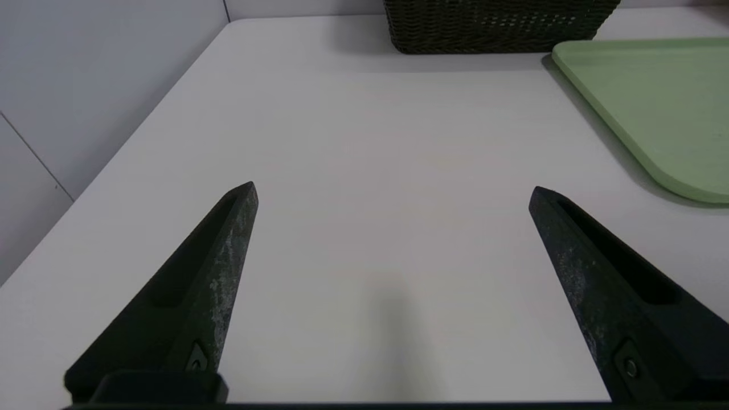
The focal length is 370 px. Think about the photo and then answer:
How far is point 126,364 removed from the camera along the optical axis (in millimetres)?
61

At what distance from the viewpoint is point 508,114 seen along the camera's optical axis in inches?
13.36

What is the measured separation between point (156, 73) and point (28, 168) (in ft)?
0.624

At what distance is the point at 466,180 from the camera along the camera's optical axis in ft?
0.901

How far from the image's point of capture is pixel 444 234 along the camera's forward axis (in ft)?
0.778

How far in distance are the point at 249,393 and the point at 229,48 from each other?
453 millimetres

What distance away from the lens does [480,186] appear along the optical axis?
269 millimetres

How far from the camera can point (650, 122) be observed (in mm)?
317

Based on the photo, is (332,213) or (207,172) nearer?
(332,213)

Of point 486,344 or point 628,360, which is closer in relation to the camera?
point 628,360

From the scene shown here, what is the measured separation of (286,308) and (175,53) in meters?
0.386

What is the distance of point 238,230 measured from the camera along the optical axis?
0.104 meters

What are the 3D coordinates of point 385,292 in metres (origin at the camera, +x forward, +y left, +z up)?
(0.207, -0.012, -0.048)

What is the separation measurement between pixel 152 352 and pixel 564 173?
0.289m

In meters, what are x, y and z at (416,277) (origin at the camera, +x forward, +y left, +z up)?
(0.214, -0.031, -0.041)

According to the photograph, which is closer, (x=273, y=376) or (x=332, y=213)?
(x=273, y=376)

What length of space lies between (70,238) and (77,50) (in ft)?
0.535

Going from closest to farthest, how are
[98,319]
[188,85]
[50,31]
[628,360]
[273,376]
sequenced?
[628,360], [273,376], [98,319], [50,31], [188,85]

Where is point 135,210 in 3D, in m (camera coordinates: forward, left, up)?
(0.264, 0.165, -0.002)

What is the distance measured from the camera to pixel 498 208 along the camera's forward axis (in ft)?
0.828

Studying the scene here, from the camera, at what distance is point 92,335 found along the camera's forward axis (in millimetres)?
194

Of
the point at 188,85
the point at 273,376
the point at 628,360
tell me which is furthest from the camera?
the point at 188,85
